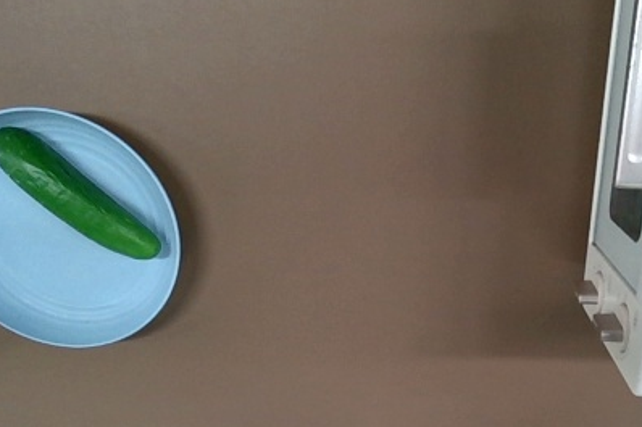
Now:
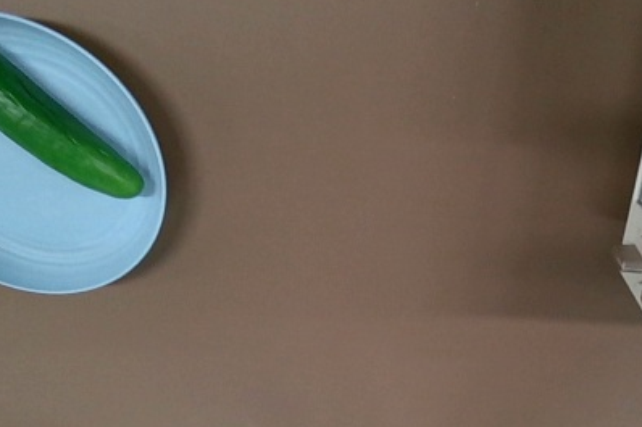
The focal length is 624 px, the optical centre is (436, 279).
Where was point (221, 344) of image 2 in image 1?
[228, 391]
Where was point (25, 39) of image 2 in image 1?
[66, 129]
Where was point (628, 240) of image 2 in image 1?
[586, 278]
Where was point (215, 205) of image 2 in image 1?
[222, 263]
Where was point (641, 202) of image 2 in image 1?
[595, 243]
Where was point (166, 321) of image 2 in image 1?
[179, 371]
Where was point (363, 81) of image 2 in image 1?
[348, 151]
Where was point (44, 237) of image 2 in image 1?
[73, 298]
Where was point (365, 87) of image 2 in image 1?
[350, 157]
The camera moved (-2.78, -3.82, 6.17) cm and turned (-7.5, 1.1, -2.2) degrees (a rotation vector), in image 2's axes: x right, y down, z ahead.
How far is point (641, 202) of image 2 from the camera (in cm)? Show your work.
Match in image 1: (595, 243)
Lens distortion: small
Corrected for the turn = (595, 243) rotated by (7.5, -1.1, 2.2) degrees = (588, 166)
Parallax in x = 588 − 641 = -53 px
Pixels from centre = 588 − 436 = 152 px
Depth = (focal length × move right − pixels from centre × move ahead) ÷ parallax = (624 × (-2.78) − 152 × 6.17) ÷ (-53) = (-1734.72 − 937.84) ÷ (-53) = -2672.56 ÷ (-53) = 50.4 cm
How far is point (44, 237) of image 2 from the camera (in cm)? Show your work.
Match in image 1: (73, 298)
Lens distortion: small
Corrected for the turn = (73, 298) rotated by (7.5, -1.1, 2.2) degrees = (56, 201)
Parallax in y = 201 − 237 = -36 px
Pixels from centre = 201 − 279 = -78 px
Depth = (focal length × move down − pixels from centre × move ahead) ÷ parallax = (624 × (-3.82) − (-78) × 6.17) ÷ (-36) = (-2383.68 − (-481.26)) ÷ (-36) = -1902.42 ÷ (-36) = 52.8 cm
